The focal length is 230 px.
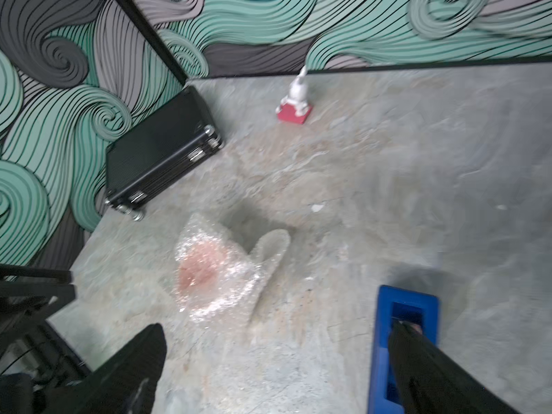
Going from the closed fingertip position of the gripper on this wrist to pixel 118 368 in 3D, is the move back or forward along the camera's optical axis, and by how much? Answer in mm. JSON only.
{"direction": "back", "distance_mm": 24}

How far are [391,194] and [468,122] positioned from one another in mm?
174

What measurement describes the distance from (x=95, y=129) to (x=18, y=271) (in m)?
0.546

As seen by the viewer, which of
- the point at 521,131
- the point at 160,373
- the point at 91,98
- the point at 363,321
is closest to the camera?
the point at 160,373

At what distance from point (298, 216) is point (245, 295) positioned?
0.522 ft

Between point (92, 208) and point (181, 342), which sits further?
point (92, 208)

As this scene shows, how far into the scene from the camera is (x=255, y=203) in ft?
1.493

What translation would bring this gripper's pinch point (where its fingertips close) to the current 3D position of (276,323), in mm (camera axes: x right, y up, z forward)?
(2, -113, 255)

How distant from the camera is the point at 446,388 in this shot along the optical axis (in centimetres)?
6.8

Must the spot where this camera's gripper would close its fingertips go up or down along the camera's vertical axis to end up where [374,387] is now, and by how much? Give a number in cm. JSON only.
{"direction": "down", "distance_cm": 13.1}

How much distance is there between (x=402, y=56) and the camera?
472mm

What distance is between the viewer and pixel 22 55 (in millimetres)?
485

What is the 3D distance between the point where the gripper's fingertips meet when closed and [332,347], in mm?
266

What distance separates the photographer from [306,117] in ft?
1.657

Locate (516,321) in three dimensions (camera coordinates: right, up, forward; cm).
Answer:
(27.4, -12.1, 27.1)

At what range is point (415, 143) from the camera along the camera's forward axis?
405 millimetres

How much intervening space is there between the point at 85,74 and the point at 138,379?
30.10 inches

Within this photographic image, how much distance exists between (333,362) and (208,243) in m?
0.224

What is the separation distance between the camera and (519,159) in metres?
0.344

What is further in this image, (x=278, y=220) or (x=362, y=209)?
(x=278, y=220)

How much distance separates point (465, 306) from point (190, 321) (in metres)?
0.397

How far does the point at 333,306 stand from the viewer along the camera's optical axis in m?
0.337

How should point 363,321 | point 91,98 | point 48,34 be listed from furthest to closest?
1. point 91,98
2. point 48,34
3. point 363,321

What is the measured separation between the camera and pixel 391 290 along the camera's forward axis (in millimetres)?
276

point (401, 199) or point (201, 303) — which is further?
point (401, 199)

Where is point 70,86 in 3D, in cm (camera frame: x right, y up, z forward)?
(-51.1, 27.9, 56.3)

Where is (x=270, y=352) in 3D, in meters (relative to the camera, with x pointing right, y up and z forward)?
(-0.008, -0.196, 0.337)
